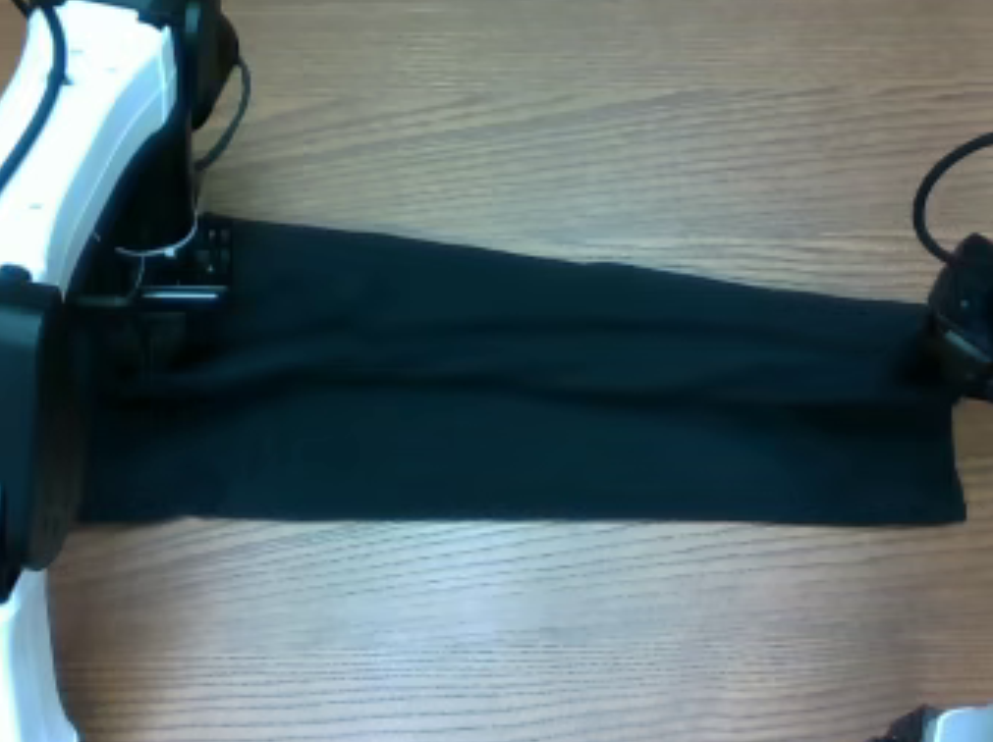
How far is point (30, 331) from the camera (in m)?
0.480
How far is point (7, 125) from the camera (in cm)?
55.8
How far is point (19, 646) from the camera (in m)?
0.596
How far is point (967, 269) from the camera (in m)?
0.764
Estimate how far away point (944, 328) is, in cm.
74.6
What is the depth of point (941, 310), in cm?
74.8
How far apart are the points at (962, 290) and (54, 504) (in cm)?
51.3
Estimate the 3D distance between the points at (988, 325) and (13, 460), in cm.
53.4
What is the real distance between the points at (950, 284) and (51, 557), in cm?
51.1
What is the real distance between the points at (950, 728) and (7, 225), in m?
0.511
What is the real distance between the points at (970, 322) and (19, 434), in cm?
52.6
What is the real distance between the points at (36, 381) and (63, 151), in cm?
11.0
